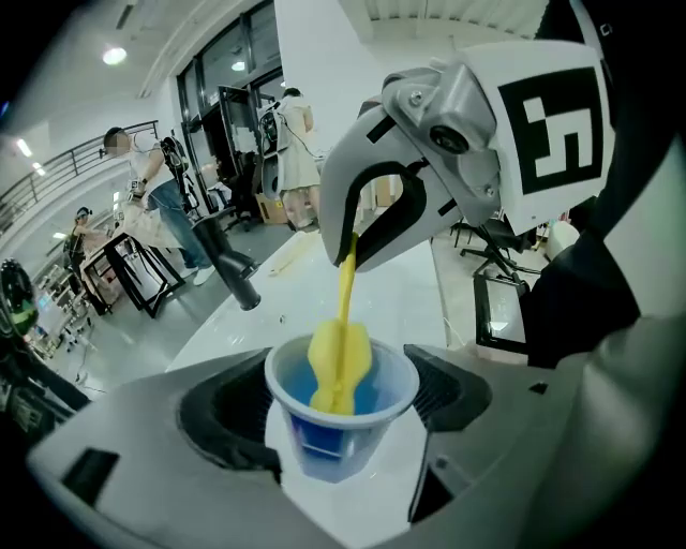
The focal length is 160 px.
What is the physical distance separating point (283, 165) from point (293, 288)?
162.3 centimetres

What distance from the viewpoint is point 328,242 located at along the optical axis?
12.1 centimetres

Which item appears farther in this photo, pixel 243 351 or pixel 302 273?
pixel 302 273

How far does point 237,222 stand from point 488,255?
360.2cm

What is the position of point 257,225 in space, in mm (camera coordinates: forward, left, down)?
(2282, 1280, -703)

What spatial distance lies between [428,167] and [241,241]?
2.288m

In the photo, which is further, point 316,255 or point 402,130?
point 316,255

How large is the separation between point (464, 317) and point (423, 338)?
1.200m

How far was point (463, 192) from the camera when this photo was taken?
0.079 m

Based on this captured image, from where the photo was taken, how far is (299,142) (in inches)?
53.36

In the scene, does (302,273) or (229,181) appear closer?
(302,273)

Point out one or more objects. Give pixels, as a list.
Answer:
- yellow brush (340,358)
- blue plastic cup (332,443)

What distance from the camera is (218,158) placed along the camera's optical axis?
261.8 cm

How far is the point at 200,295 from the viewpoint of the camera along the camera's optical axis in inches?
44.94

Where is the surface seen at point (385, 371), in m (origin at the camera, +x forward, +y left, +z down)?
(0.079, -0.024, 0.055)

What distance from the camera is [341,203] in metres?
0.099

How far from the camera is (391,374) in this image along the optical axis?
0.244 ft

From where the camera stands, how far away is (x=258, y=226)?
223.8 cm
